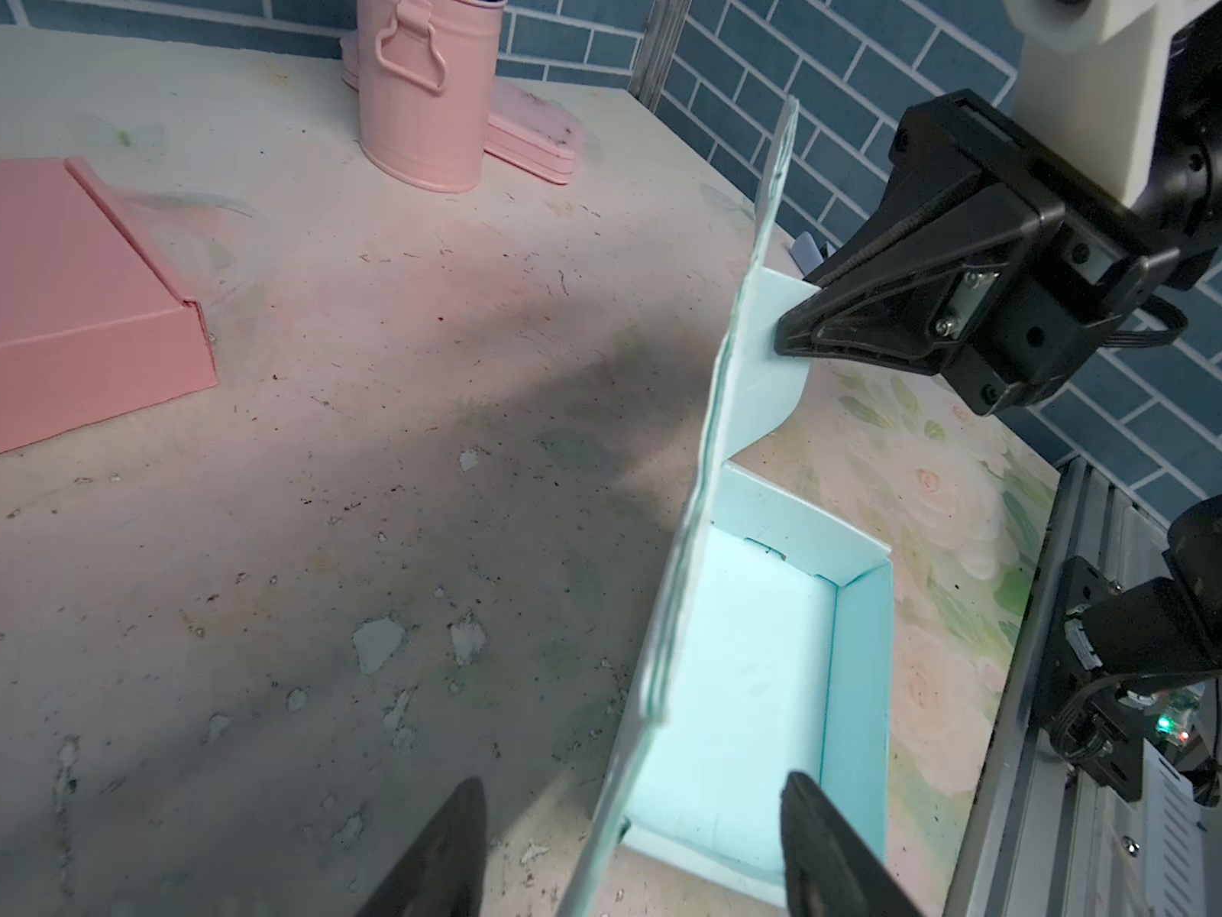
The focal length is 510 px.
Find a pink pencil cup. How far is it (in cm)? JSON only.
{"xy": [428, 43], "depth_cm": 33.1}
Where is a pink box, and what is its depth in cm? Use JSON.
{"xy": [61, 329], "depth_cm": 19.0}
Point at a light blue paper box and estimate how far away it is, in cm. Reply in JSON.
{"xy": [764, 679], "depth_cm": 26.7}
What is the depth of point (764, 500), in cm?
28.9
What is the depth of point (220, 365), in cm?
25.3
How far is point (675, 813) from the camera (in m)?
0.217
